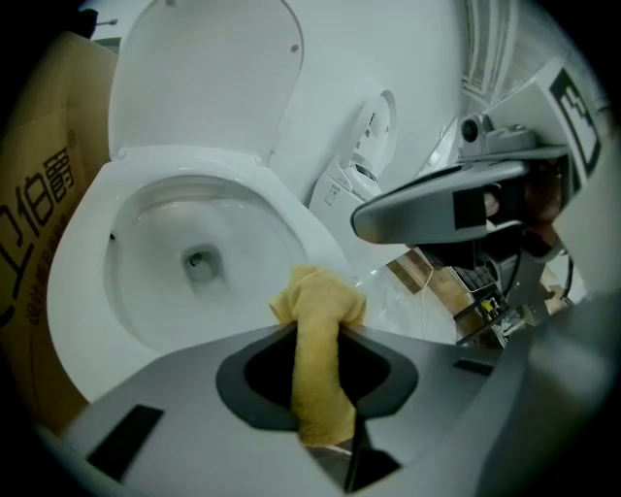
<question>How far is the surface at (209, 276) located from the surface at (216, 176)? In centimetres, please. Tell me briefly.</question>
<answer>Around 28.2 centimetres, point to point.</answer>
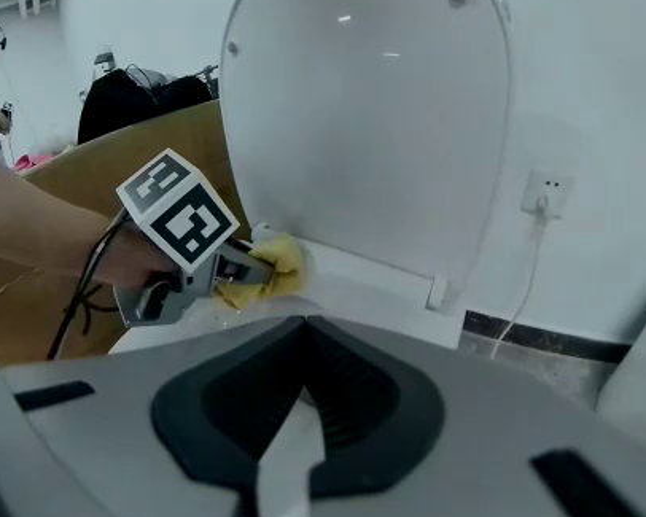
<question>How far is the surface at (502, 42) located from the surface at (373, 210)? In centimetres, please. Tell me briefly.</question>
<answer>Around 20.3 centimetres, point to point.</answer>
